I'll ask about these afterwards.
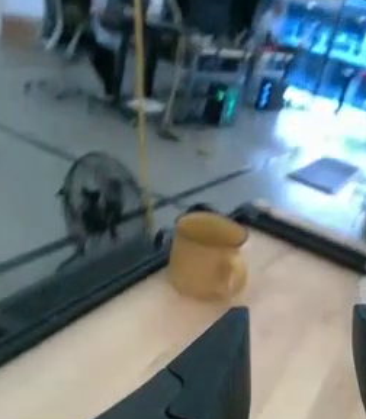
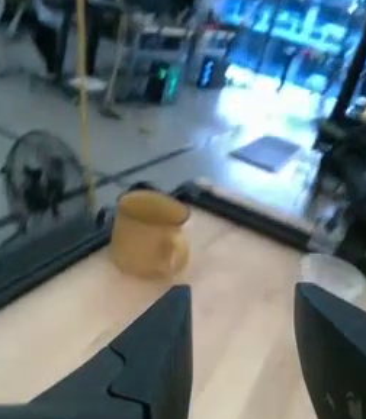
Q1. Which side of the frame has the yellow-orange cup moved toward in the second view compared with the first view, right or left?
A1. left

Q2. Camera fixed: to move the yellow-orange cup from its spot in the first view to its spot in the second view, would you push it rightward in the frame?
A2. no

